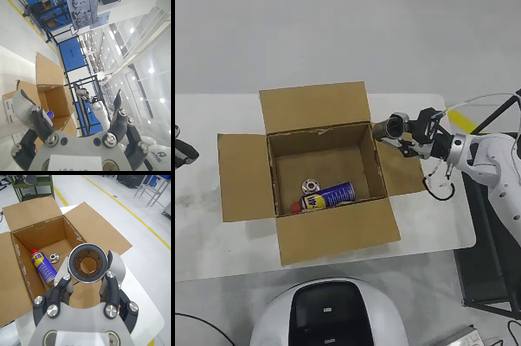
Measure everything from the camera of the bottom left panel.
Work out whether point (135, 184) or the short metal sleeve at (88, 280) is the more distant one.
Answer: point (135, 184)
depth from camera for point (143, 282)
I need it in metres.
Answer: 1.108 m
is point (77, 186) more distant from the lens than point (144, 241)
Answer: yes
Is point (54, 210) out past 0.6 m from the camera?
Answer: no
What depth would a depth sensor at the camera report for point (22, 318), in metres?
Answer: 0.300 m
Find the depth of point (42, 227). I need it in metres.
Answer: 0.337 m
